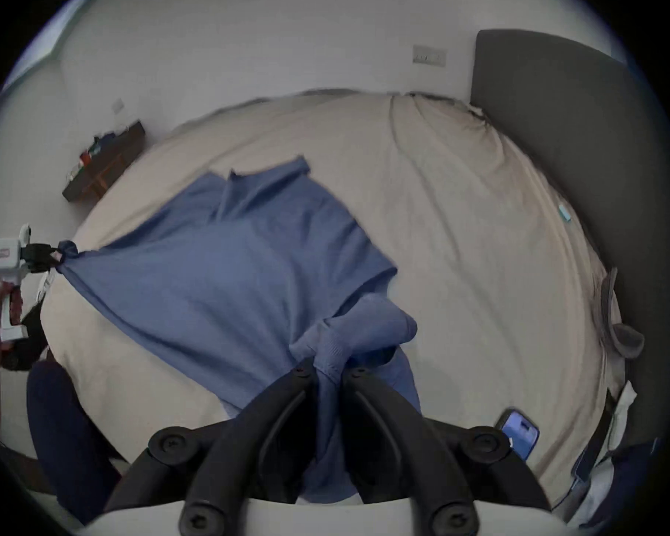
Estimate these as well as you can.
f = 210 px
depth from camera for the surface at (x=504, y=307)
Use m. 0.210 meters from the camera.
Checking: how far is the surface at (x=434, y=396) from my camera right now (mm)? About 169 millimeters from the camera.
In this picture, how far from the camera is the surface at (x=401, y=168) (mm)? 376 millimeters, roughly.
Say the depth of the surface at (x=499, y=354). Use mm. That's 181 millimeters.
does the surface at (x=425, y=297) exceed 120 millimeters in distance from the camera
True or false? true
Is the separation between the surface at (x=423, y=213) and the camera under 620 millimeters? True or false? true
